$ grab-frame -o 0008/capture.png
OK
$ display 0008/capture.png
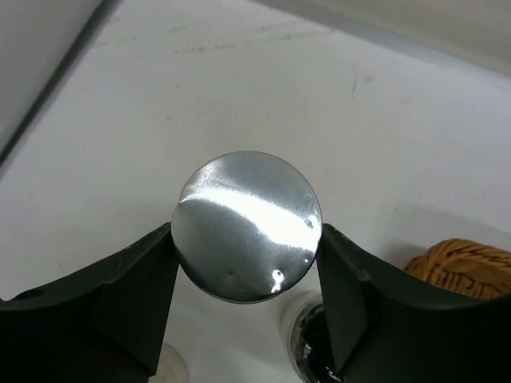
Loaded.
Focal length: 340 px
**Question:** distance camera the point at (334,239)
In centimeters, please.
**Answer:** ~12.0 cm

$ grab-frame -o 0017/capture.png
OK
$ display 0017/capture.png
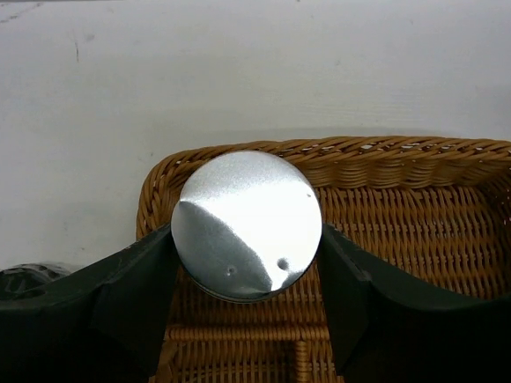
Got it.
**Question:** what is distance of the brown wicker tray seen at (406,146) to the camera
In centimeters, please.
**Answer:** ~24.6 cm

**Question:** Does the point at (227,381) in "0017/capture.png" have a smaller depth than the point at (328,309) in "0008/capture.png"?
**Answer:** nope

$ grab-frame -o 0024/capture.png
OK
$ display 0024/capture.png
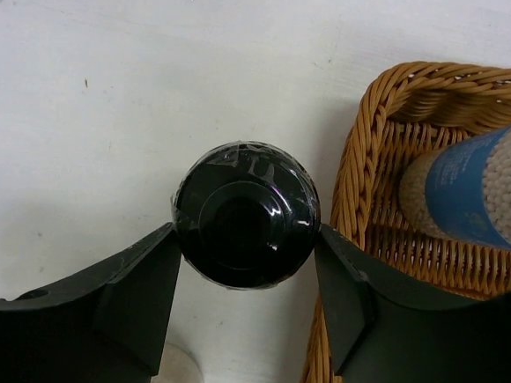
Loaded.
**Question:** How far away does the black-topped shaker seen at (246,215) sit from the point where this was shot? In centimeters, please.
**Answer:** ~12.2 cm

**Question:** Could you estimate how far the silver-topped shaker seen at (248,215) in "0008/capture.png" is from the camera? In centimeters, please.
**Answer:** ~13.1 cm

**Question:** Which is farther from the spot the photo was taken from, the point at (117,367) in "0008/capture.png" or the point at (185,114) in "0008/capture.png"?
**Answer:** the point at (185,114) in "0008/capture.png"

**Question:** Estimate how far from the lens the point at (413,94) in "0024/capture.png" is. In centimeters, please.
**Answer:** ~19.6 cm

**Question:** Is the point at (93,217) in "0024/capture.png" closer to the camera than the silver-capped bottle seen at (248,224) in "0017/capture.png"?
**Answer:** nope

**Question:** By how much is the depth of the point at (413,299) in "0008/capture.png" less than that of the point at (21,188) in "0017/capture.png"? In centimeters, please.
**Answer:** 23.8 cm

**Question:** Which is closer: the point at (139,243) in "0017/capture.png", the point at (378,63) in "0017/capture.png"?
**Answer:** the point at (139,243) in "0017/capture.png"

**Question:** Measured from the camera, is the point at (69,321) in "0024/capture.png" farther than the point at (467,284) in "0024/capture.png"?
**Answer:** nope

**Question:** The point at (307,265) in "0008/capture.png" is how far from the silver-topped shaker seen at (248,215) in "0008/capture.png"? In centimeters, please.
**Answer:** ~2.9 cm

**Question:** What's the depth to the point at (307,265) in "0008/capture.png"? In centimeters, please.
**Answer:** ~12.8 cm

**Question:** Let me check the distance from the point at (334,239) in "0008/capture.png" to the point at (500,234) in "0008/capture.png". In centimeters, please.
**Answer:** ~29.1 cm

